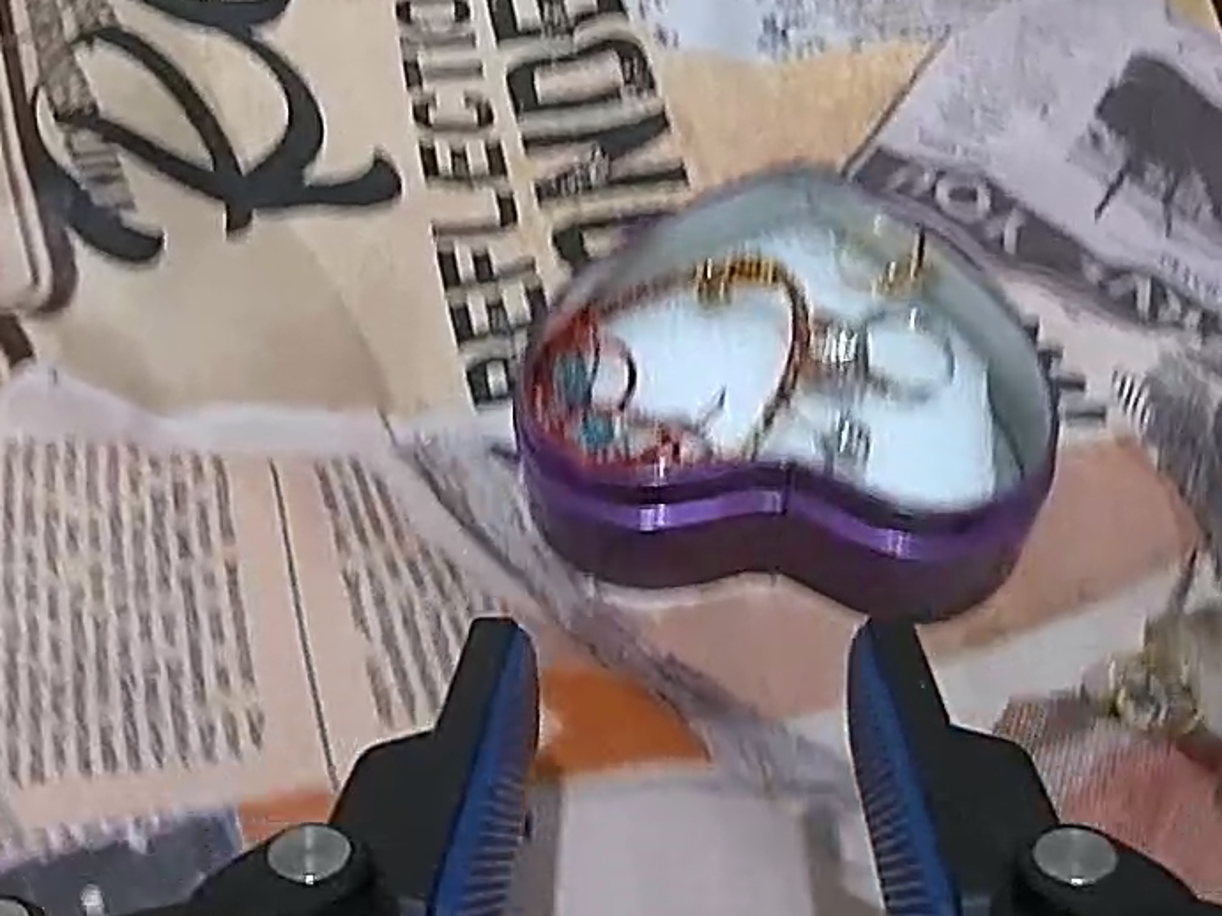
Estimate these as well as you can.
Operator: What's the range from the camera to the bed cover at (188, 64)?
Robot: 27.9 cm or so.
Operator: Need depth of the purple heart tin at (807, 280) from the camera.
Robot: About 22.6 cm from the camera.
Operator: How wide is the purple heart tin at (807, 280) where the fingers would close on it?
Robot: About 10.1 cm, judging by the image.
